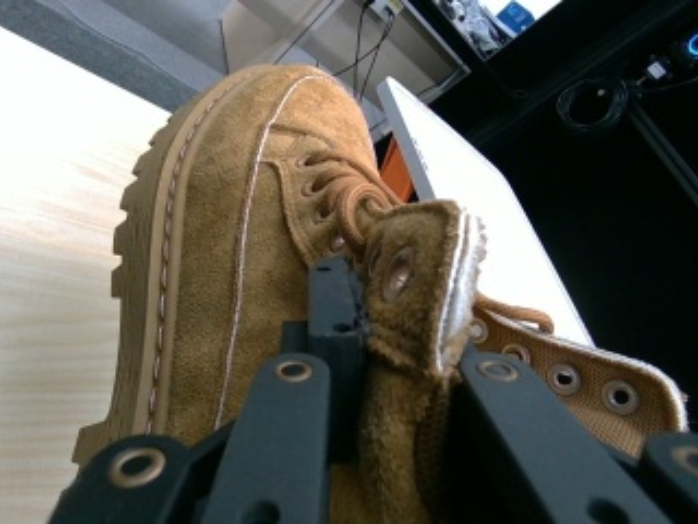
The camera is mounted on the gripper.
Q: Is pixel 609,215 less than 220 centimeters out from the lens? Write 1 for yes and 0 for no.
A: 1
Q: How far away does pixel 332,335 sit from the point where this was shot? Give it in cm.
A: about 8.0 centimeters
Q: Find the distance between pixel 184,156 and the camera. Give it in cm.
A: about 15.5 centimeters
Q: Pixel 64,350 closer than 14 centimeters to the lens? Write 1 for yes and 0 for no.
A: 0
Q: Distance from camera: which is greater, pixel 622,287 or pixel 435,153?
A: pixel 622,287
